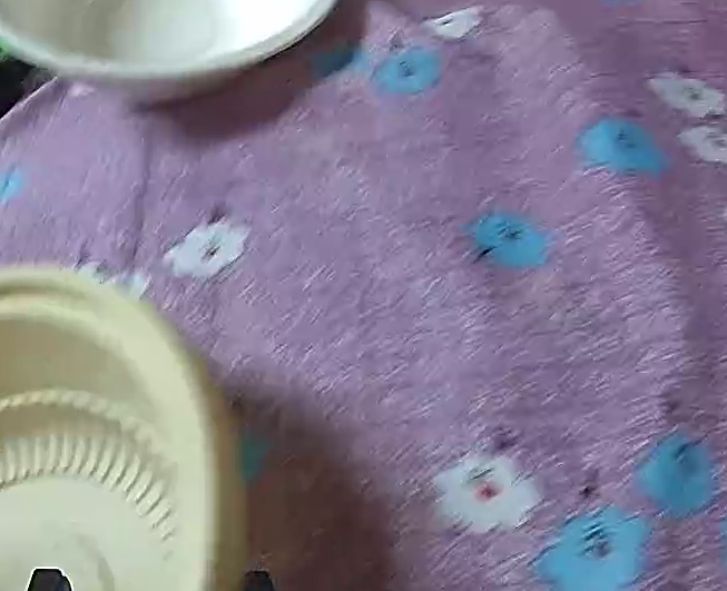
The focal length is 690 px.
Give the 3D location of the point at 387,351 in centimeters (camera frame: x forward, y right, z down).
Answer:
(16.9, 0.6, 1.3)

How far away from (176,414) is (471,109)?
158 mm

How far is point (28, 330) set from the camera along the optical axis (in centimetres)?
14.0

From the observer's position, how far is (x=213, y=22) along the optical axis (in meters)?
0.290

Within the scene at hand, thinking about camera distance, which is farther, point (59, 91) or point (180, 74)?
point (59, 91)

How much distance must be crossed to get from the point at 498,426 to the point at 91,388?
91 mm

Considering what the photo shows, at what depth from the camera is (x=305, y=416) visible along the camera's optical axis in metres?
0.160

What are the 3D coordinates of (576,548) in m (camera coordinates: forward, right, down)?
(0.126, 0.045, 0.047)

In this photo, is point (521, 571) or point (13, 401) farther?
point (13, 401)

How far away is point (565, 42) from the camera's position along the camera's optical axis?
0.237 m

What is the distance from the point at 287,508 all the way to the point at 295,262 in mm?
76

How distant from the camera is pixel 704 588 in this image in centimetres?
11.5

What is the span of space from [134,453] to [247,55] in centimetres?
15.0

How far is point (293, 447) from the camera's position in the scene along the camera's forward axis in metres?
0.155

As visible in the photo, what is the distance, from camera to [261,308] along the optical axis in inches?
7.34

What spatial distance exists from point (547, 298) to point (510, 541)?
0.063 meters

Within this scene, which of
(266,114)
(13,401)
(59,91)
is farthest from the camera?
(59,91)

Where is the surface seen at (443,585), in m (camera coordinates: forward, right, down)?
(0.126, 0.018, 0.055)

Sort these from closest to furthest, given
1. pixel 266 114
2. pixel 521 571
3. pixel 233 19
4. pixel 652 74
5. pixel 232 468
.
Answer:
1. pixel 232 468
2. pixel 521 571
3. pixel 652 74
4. pixel 266 114
5. pixel 233 19

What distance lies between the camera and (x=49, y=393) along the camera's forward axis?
14.7 cm

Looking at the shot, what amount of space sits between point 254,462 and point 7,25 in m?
0.189

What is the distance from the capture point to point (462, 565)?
12.8 centimetres

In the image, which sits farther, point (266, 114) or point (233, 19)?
point (233, 19)
